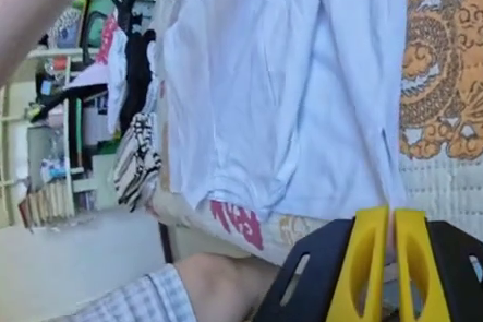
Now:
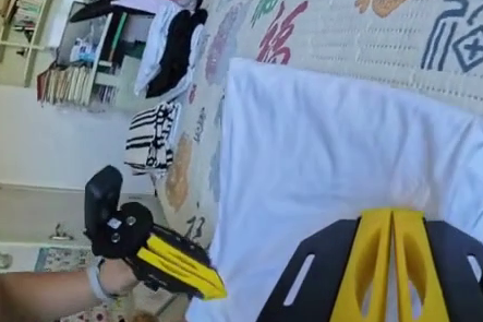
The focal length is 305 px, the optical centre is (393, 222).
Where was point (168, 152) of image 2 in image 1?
[154, 155]
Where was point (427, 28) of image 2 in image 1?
out of view
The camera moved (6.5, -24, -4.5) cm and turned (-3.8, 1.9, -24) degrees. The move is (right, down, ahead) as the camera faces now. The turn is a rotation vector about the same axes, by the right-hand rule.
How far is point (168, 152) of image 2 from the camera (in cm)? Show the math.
Same point in image 1: (154, 155)
Lens distortion: too large to triangulate
Depth by eye ≈ 57.2 cm
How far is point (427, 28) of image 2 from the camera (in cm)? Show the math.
Same point in image 1: out of view, so can't triangulate
Depth by eye ≈ 16.9 cm
